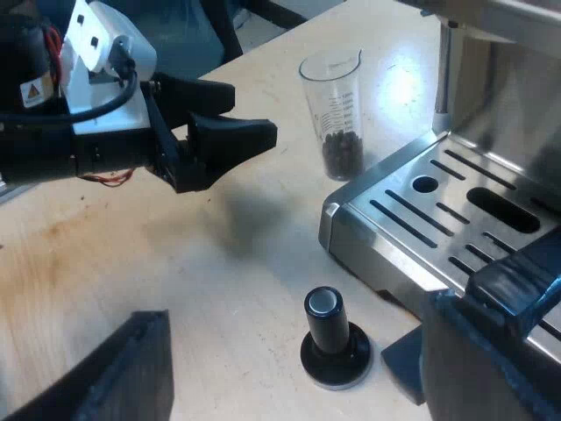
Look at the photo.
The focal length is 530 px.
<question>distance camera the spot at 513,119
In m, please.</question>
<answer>0.381</answer>
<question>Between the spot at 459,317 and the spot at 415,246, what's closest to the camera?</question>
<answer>spot at 459,317</answer>
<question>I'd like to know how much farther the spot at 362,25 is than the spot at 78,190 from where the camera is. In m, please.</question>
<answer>0.137</answer>
